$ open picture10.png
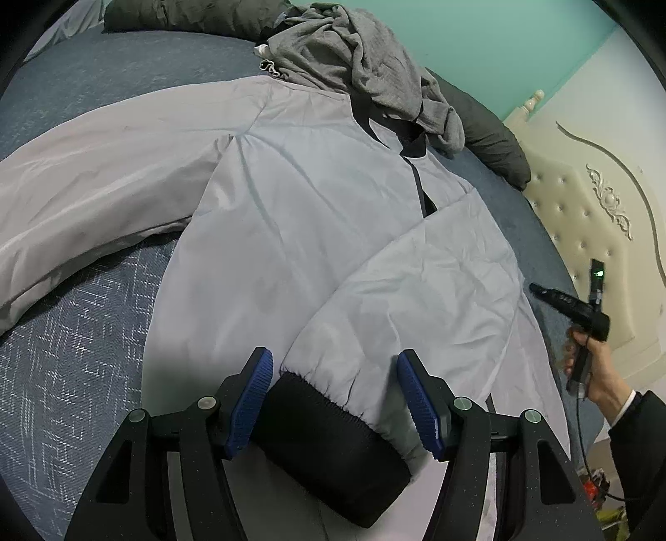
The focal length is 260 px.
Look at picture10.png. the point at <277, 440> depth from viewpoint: 0.097 metres.
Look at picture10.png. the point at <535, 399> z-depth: 0.233 metres.
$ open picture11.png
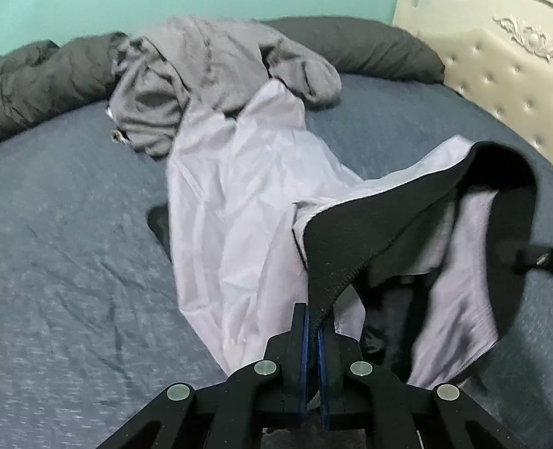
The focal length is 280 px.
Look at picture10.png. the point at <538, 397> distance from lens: 0.239 metres.
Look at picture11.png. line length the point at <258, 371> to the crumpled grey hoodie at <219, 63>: 0.558 metres.
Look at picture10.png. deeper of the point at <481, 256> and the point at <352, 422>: The point at <481, 256>.
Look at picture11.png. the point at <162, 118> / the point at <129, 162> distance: 0.098 metres.
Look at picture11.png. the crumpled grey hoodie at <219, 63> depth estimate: 0.485 metres.
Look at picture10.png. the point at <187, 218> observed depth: 0.129 metres.
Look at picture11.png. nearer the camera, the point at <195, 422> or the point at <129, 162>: The point at <195, 422>.
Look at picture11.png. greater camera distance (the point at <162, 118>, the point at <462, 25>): The point at <462, 25>.
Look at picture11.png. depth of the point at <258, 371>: 0.075 metres.
